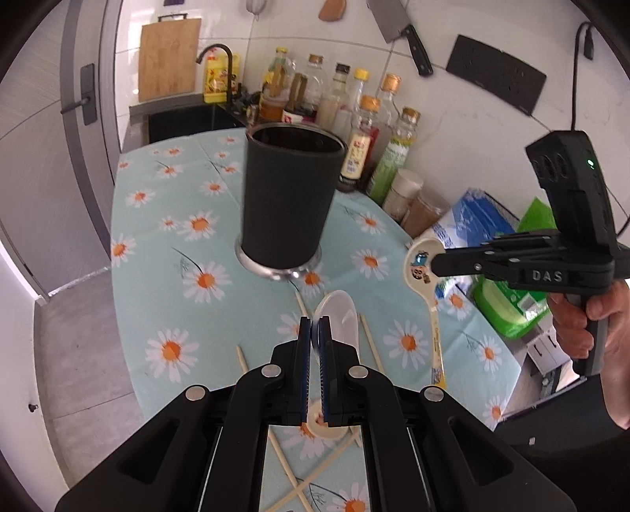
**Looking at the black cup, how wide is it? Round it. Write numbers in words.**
nine centimetres

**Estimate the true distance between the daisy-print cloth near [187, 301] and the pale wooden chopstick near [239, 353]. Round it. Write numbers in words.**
nine centimetres

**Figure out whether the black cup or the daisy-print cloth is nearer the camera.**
the black cup

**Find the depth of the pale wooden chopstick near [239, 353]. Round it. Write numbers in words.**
twenty-three centimetres

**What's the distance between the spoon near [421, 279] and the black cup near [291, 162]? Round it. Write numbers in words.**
fifteen centimetres

